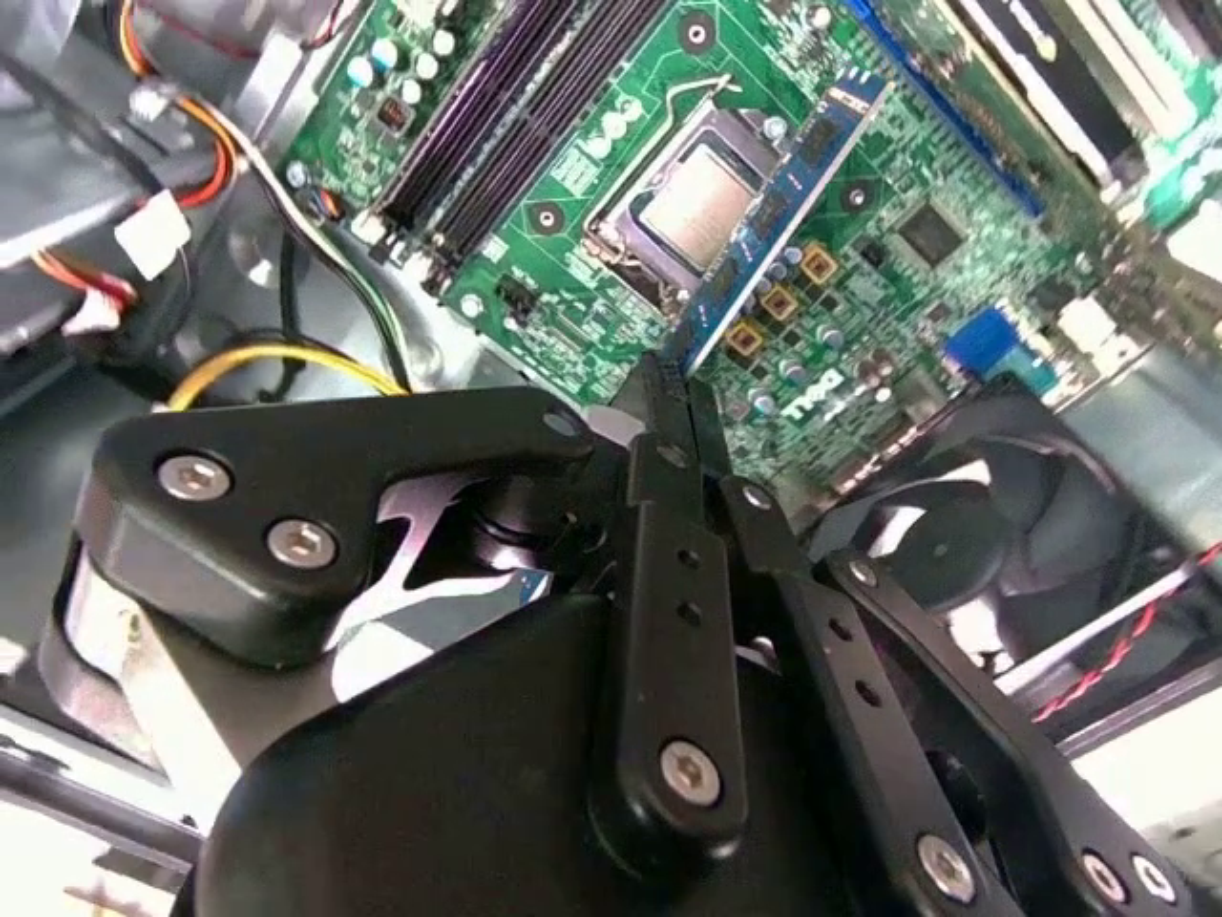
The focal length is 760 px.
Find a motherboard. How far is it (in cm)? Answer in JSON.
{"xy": [860, 209], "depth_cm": 25.9}
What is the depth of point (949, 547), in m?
0.213
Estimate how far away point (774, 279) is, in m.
0.268
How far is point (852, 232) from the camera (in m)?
0.263
